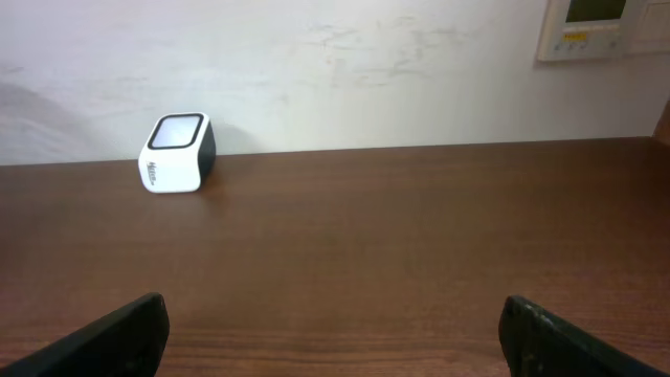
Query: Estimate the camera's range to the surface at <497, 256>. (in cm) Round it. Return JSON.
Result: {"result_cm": 36}
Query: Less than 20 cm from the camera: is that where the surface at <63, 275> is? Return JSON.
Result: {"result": false}
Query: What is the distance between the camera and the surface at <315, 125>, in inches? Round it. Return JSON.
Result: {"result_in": 24}
